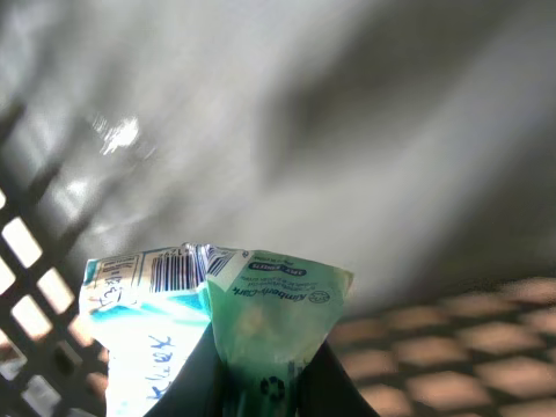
**Who is nearer to the camera, the point at (x=353, y=271) or the point at (x=385, y=77)?**
the point at (x=385, y=77)

**Who is nearer to the camera, the point at (x=150, y=271) or the point at (x=380, y=74)?**
the point at (x=150, y=271)

**Looking at this photo, what's the depth of the point at (x=550, y=127)? Round it.**
approx. 8 inches

**Report the depth value at the point at (x=121, y=63). Round it.**
approx. 7 inches

